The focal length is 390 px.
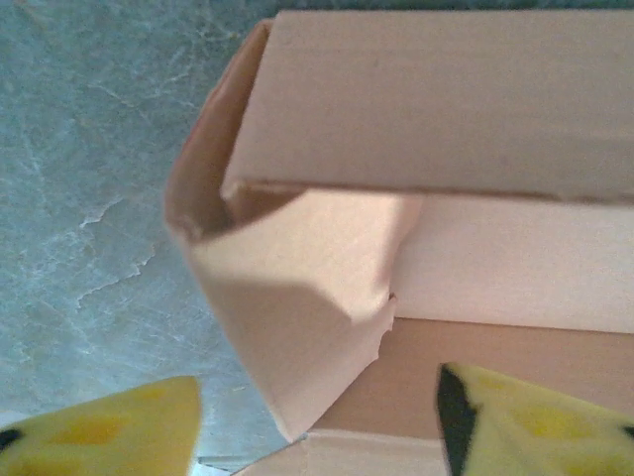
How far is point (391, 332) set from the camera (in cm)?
12.3

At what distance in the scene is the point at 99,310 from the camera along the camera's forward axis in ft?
0.535

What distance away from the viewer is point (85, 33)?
0.068 m

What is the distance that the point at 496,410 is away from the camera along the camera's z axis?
67mm

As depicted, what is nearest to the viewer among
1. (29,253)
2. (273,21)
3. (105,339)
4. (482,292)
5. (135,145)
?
(273,21)

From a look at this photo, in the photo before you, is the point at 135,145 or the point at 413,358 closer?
the point at 135,145

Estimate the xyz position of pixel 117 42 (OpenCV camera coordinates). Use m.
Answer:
(-0.034, -0.035, 0.068)

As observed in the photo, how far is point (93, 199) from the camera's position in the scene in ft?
0.343

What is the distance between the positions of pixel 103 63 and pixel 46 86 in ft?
0.051

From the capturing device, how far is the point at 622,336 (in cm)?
11.8

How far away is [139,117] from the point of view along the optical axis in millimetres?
81

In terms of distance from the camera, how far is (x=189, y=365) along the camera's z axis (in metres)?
0.207

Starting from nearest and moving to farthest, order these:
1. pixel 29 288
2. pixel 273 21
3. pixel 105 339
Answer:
pixel 273 21, pixel 29 288, pixel 105 339

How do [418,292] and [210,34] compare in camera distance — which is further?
[418,292]

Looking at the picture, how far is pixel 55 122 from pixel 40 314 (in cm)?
12.7

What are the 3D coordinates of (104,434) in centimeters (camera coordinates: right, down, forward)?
(-3.6, 3.4, 6.7)

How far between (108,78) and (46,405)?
37.7 centimetres

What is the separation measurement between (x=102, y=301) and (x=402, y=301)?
11.8cm

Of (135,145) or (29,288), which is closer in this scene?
(135,145)

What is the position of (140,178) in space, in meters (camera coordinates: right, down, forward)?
(-0.042, -0.015, 0.096)

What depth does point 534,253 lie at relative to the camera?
0.095 meters

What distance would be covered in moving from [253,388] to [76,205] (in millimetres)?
159
